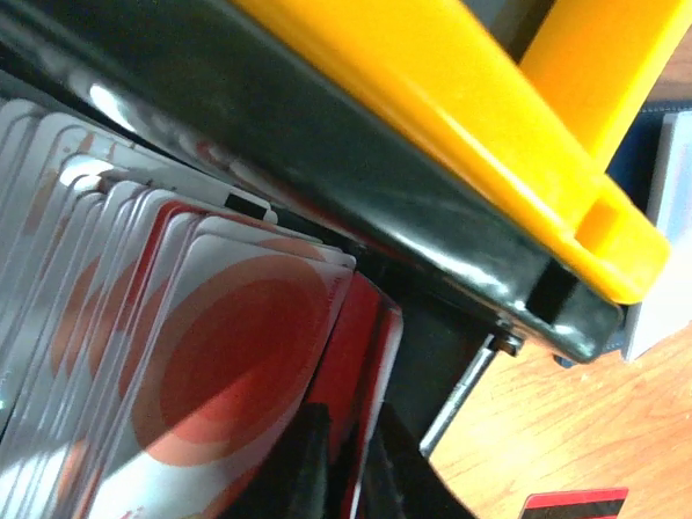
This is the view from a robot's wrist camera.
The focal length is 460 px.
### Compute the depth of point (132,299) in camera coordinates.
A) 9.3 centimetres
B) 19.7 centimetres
A) 9.3 centimetres

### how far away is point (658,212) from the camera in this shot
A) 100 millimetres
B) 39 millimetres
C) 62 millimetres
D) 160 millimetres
D) 160 millimetres

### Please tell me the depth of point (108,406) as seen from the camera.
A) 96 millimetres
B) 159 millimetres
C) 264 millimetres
A) 96 millimetres

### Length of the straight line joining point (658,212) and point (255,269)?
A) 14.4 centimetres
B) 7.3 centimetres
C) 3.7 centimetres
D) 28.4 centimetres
A) 14.4 centimetres

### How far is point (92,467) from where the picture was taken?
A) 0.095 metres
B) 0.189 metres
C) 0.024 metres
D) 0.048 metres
A) 0.095 metres

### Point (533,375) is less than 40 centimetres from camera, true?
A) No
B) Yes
B) Yes

